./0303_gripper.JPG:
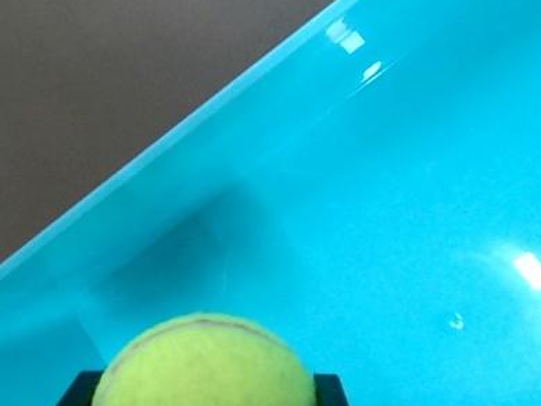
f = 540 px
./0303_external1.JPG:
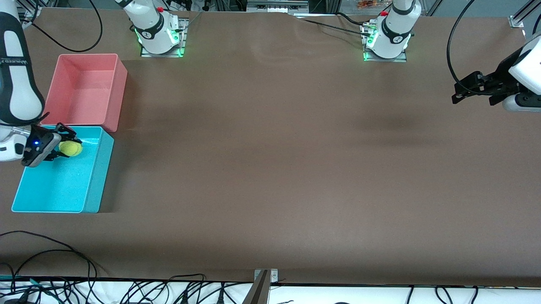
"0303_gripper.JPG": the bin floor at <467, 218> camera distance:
256 millimeters
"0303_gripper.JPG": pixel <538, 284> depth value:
253 millimeters
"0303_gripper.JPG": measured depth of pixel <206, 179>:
235 millimeters
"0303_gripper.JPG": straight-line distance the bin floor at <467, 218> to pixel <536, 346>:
68 millimeters
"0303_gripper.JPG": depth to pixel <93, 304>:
278 millimeters
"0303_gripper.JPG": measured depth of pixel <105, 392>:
134 millimeters
